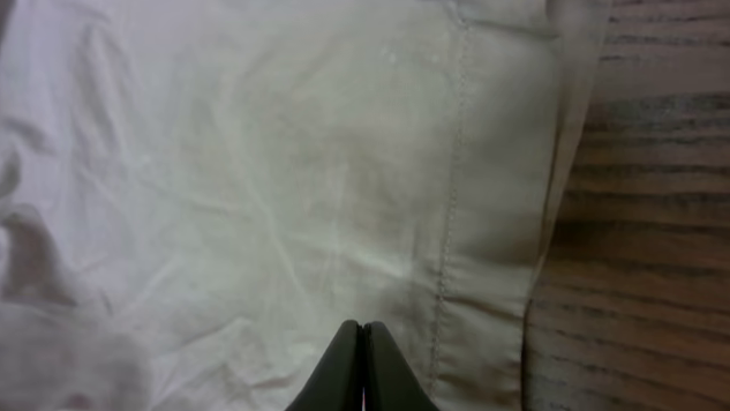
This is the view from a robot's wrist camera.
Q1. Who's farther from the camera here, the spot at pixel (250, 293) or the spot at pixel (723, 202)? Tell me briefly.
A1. I'd go with the spot at pixel (250, 293).

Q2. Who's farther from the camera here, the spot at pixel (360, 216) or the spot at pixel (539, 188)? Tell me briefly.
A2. I'd go with the spot at pixel (360, 216).

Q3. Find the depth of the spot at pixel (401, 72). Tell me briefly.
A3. Roughly 12.8 centimetres from the viewpoint.

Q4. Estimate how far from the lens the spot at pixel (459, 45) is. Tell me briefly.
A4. That's 11.9 centimetres.

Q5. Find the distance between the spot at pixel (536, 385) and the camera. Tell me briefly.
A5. Depth: 12.4 centimetres.

